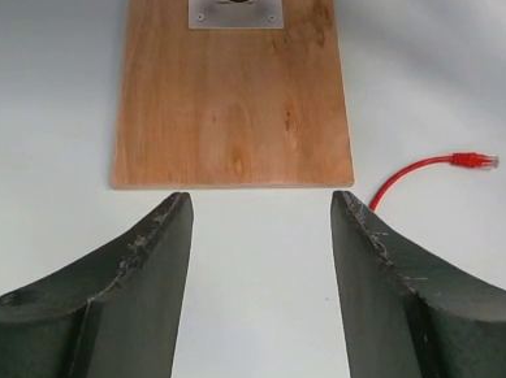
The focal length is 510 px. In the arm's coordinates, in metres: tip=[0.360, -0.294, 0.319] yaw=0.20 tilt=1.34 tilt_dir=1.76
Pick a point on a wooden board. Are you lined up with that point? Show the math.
Wooden board: pixel (228, 108)
Spot straight below the gripper: (240, 330)
Error right in the picture ~ -0.017 m
Error up in the picture ~ 0.202 m
Picture right, in the arm's axes = (cos(yaw), sin(yaw)) = (cos(0.20), sin(0.20)) = (0.980, 0.199)
Picture up, in the arm's axes = (-sin(yaw), cos(yaw)) = (-0.199, 0.980)
Move = error right * picture right + error up * picture up = -0.017 * (0.980, 0.199) + 0.202 * (-0.199, 0.980) = (-0.057, 0.195) m
Goal = tip + move = (0.360, -0.294) + (-0.057, 0.195) = (0.303, -0.099) m
Distance to move = sqrt((-0.057)**2 + 0.195**2) = 0.203 m
Lined up (within 0.02 m)? 0.203 >= 0.02, so no
